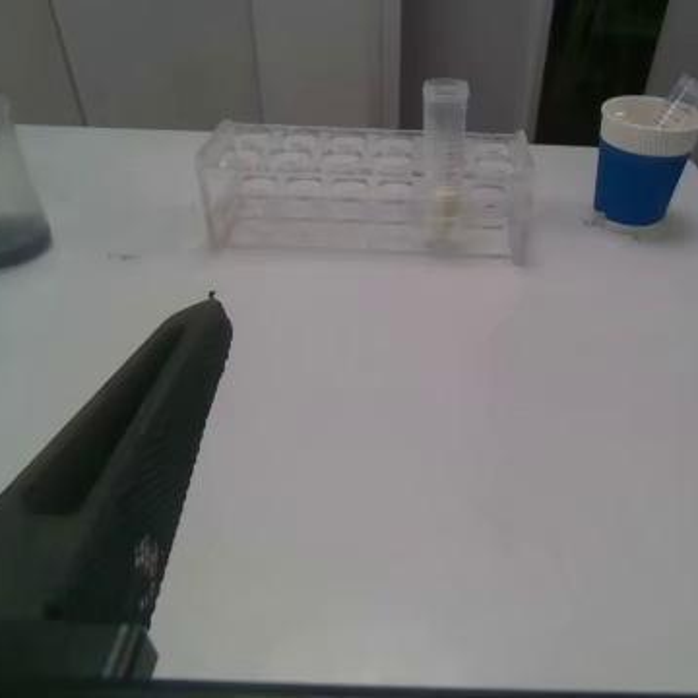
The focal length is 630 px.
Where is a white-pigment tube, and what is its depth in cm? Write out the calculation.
Location: (444, 165)
Endpoints: (445, 78), (445, 243)
Apparent span = 243 − 78 = 165 px
Actual span ≈ 11.5 cm
Distance from the camera = focal length × actual span ÷ apparent span = 630 × 11.5 ÷ 165 = 43.9 cm
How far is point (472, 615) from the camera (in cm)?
26.2
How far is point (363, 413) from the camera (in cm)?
35.0
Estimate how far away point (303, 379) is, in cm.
37.0
